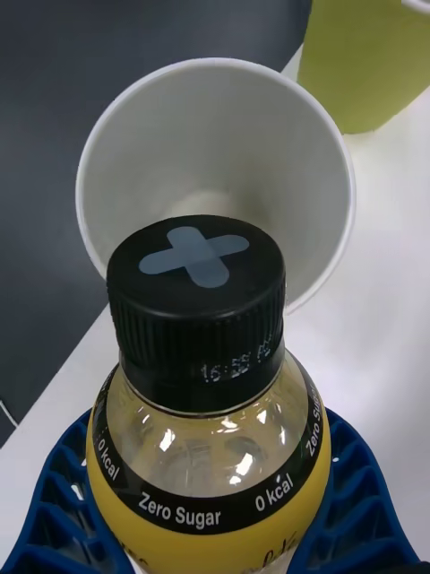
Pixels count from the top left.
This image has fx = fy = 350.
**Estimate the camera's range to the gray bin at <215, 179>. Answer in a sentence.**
The gray bin at <215, 179> is at a depth of 0.45 metres.

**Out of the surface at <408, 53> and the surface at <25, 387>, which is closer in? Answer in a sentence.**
Looking at the surface at <408, 53> and the surface at <25, 387>, the camera sits closer to the surface at <408, 53>.

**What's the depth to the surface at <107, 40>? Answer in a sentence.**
The picture puts the surface at <107, 40> at a depth of 1.26 metres.

